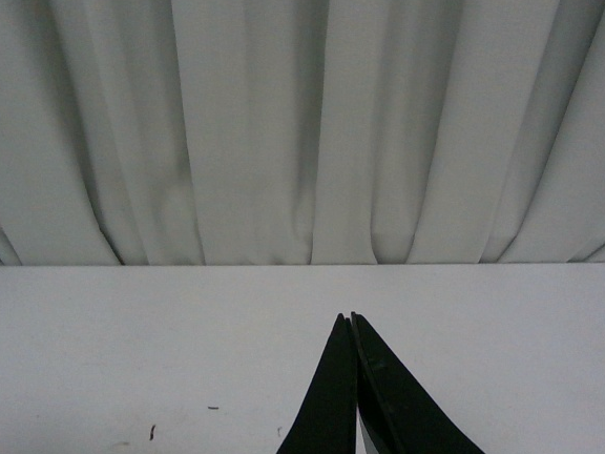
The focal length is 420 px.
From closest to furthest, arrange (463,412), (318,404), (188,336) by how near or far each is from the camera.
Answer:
(318,404), (463,412), (188,336)

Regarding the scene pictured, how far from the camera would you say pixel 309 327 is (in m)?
0.47

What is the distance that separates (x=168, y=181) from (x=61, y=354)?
0.723ft

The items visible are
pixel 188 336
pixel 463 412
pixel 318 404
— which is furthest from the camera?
pixel 188 336

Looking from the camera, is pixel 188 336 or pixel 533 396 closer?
pixel 533 396

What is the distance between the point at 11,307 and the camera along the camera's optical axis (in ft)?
1.65

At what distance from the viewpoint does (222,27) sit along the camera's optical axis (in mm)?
375

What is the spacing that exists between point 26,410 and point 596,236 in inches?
26.06

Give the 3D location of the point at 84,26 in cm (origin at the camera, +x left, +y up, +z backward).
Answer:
(21.6, 19.8, -41.0)

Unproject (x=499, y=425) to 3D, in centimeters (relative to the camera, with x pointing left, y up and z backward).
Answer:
(-17.4, -17.5, -36.7)

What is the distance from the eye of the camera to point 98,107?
0.46 meters

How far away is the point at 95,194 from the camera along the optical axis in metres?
0.51

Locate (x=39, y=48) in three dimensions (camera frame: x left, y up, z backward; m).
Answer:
(0.259, 0.176, -0.407)

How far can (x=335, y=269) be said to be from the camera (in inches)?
22.11

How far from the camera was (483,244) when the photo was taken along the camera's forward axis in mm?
529

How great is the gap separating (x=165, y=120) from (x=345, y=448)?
0.44m

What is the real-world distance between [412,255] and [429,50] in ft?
0.84

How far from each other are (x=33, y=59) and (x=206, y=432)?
15.41 inches

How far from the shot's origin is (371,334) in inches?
3.48

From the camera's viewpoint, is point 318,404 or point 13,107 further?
point 13,107

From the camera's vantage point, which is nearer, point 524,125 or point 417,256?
point 524,125

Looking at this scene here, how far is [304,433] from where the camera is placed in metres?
0.06

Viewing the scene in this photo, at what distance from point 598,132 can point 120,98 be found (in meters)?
0.48
